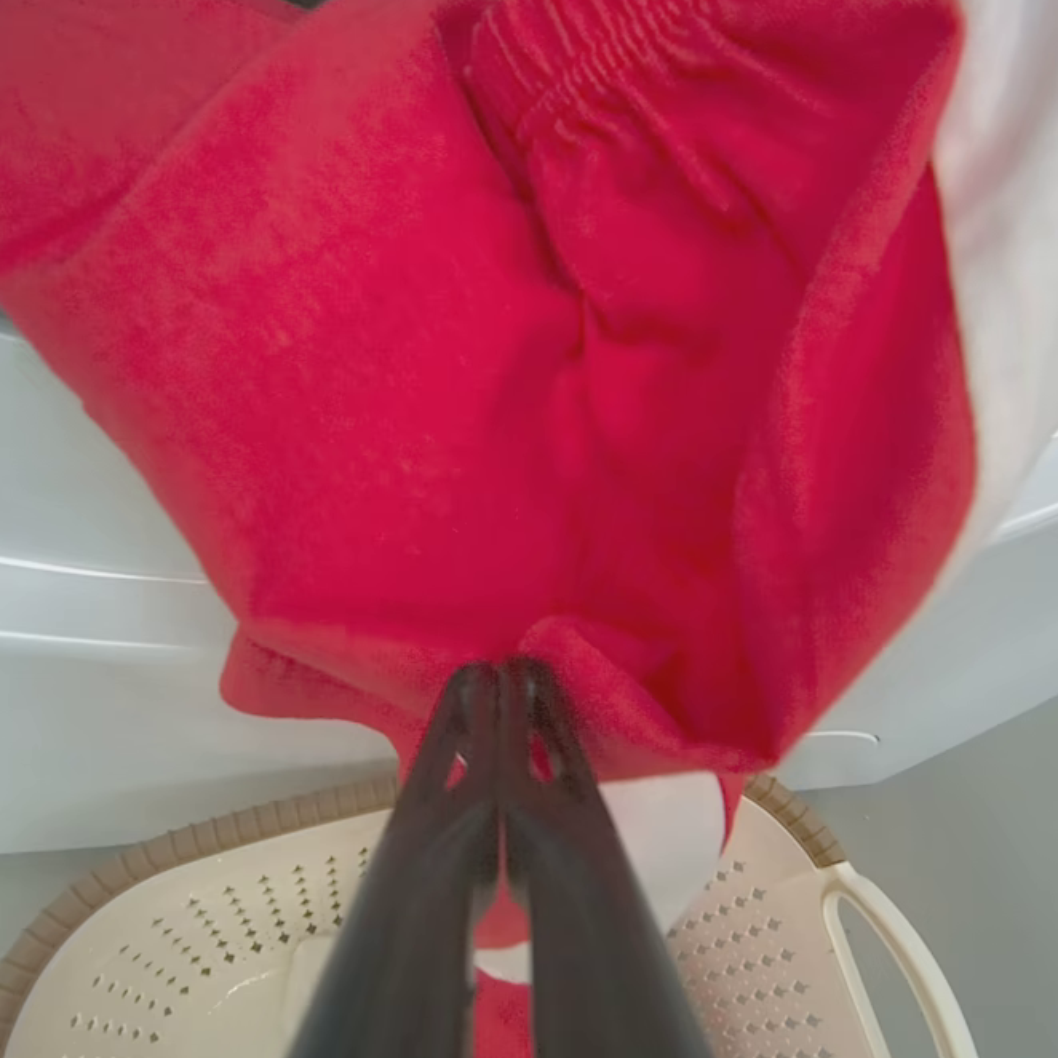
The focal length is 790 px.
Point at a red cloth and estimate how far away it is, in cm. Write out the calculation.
Position in the image: (464, 256)
Endpoints: (75, 390), (977, 390)
Size in pixels = 977 - 75 = 902 px
Real size ~ 11.9 cm
Depth = focal length * real size / size in pixels = 790 * 11.9 / 902 = 10.4 cm
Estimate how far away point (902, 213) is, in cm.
9.3
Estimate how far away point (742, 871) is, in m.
0.32
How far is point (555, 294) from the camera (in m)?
0.12
